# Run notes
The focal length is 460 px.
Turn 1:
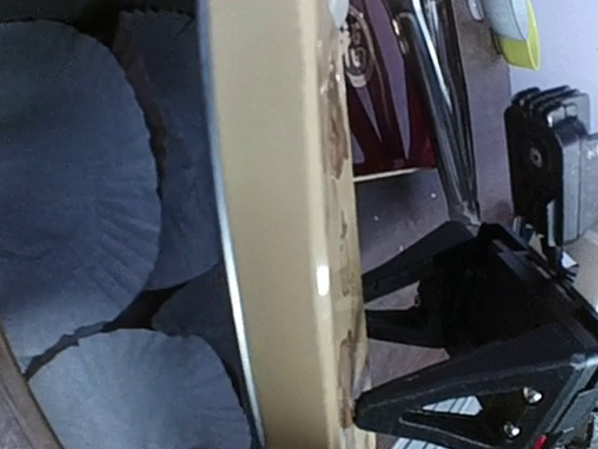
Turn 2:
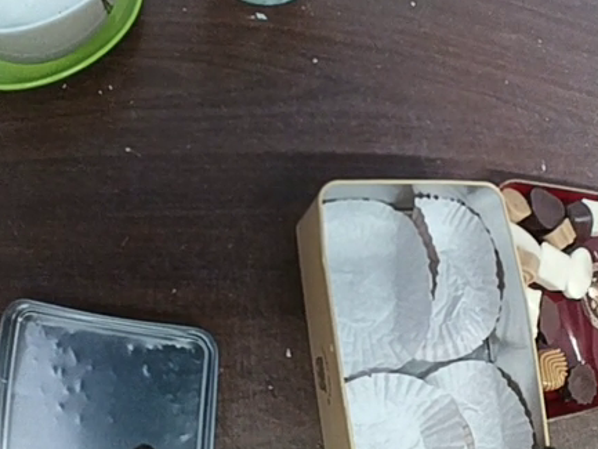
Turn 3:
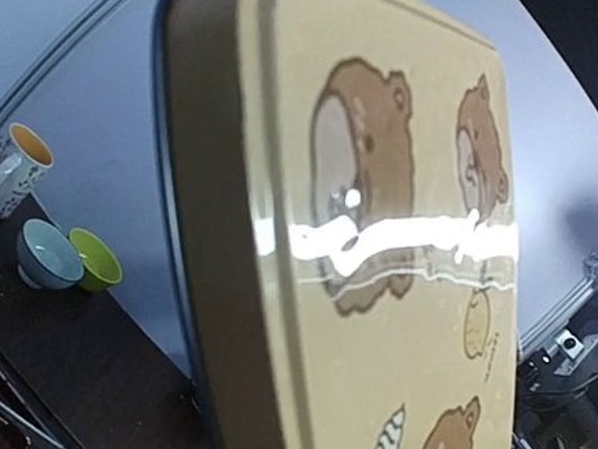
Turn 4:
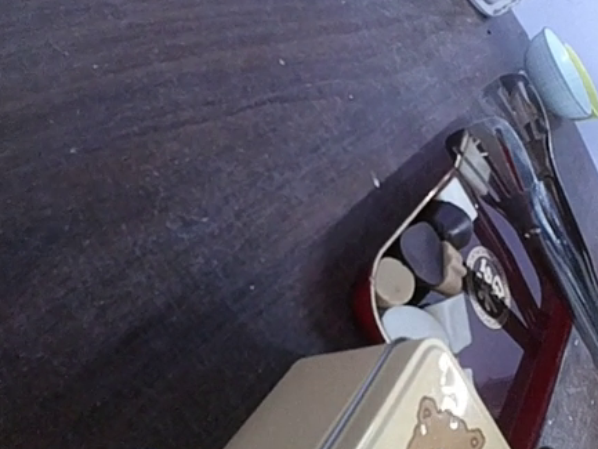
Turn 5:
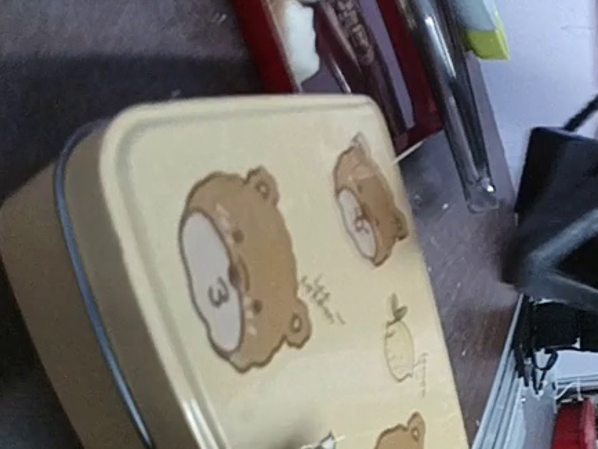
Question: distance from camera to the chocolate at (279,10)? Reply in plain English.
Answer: The chocolate at (279,10) appears at a camera distance of 181 mm.

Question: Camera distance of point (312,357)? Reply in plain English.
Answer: Seen from the camera, point (312,357) lies at a depth of 100 mm.

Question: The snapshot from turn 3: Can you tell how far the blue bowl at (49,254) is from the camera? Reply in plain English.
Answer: The photo places the blue bowl at (49,254) at a depth of 585 mm.

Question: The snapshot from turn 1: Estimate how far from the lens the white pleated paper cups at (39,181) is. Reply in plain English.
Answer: The z-distance from the camera to the white pleated paper cups at (39,181) is 131 mm.

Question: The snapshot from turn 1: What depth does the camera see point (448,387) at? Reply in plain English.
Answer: Point (448,387) has a depth from the camera of 143 mm.

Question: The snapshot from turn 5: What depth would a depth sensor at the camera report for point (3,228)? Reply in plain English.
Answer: The distance between the lens and point (3,228) is 90 mm.

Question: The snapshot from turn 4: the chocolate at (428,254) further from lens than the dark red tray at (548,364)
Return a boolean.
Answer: False

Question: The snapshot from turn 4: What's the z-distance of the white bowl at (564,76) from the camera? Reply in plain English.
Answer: The depth of the white bowl at (564,76) is 405 mm.

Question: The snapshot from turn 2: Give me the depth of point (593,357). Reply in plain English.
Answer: Point (593,357) has a depth from the camera of 290 mm.

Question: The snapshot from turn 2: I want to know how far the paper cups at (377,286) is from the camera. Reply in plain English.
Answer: From the lens, the paper cups at (377,286) are about 272 mm away.

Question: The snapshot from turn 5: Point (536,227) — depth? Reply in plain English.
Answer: The camera sees point (536,227) at a depth of 137 mm.

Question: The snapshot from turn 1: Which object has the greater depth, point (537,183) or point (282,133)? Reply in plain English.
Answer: As for point (537,183) and point (282,133), the farther away is point (537,183).

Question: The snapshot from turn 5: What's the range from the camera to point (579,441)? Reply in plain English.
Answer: Point (579,441) lies at roughly 609 mm from the camera.

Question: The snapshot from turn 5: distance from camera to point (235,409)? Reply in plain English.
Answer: As far as I can tell, point (235,409) is 77 mm from the camera.

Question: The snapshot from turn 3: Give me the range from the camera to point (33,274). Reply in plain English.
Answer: In camera coordinates, point (33,274) has a depth of 543 mm.

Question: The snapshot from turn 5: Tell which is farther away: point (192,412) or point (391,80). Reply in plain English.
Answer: When point (192,412) and point (391,80) are compared by camera distance, the farther is point (391,80).

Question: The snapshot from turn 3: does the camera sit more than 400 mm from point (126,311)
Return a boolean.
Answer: True

